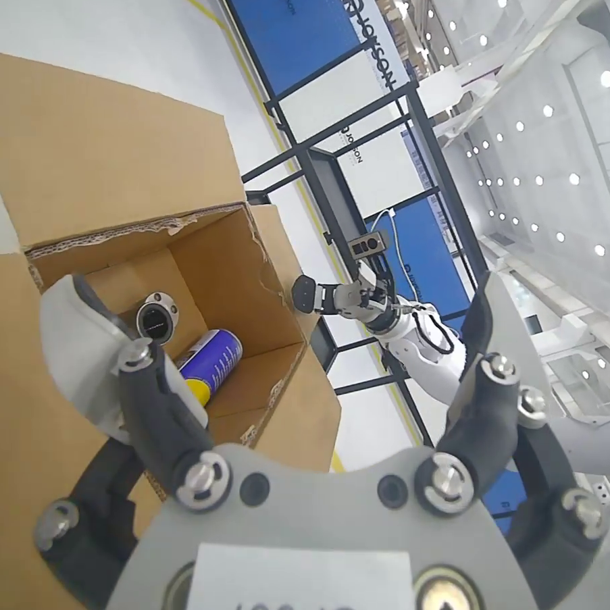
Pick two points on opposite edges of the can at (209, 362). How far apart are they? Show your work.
True span: about 6.1 cm
Opposite edges: (190, 348), (227, 376)
Span in pixels = sqrt((227 - 190)^2 + (376 - 348)^2) = 46 px
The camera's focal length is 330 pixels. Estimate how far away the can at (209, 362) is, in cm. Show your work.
Depth = focal length * true span / span in pixels = 330 * 6.1 / 46 = 43.8 cm
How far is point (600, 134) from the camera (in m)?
3.926
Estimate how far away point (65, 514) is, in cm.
6.4
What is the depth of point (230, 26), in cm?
302.0
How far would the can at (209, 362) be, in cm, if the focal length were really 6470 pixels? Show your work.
Depth = focal length * true span / span in pixels = 6470 * 6.1 / 46 = 858.0 cm
